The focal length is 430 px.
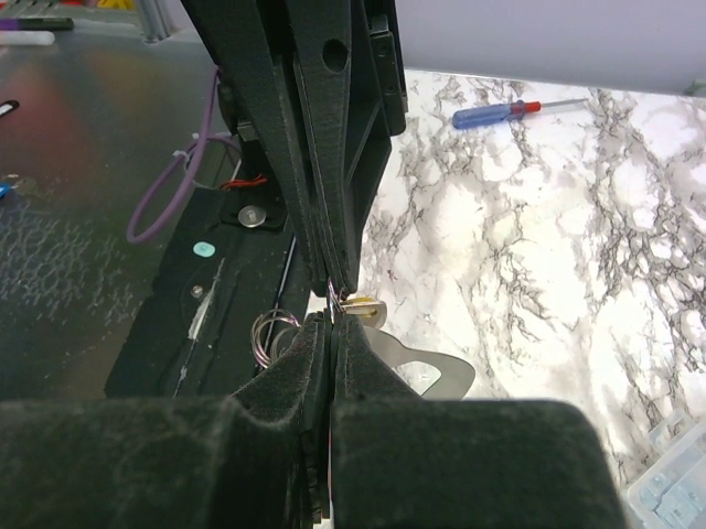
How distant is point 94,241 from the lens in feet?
1.47

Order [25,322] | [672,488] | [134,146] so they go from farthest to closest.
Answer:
[134,146], [25,322], [672,488]

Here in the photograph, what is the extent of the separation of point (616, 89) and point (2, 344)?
2.615 feet

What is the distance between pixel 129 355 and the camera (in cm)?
37.9

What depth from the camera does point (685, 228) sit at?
0.47 m

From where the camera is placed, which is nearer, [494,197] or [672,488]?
[672,488]

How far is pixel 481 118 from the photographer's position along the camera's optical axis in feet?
1.82

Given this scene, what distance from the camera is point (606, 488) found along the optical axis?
0.03 m

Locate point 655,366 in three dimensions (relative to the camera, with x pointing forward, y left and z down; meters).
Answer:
(0.380, -0.266, 0.088)

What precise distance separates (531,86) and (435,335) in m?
0.43

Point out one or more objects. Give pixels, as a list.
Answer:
- yellow key (363, 308)

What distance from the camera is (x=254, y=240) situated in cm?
45.3

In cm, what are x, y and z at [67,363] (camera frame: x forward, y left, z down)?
(37.5, 25.3, 8.4)

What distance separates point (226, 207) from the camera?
0.47m

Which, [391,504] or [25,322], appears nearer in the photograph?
[391,504]

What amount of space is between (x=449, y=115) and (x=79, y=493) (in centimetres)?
60.6

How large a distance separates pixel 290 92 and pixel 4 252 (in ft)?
1.49

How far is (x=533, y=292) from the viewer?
0.42 metres
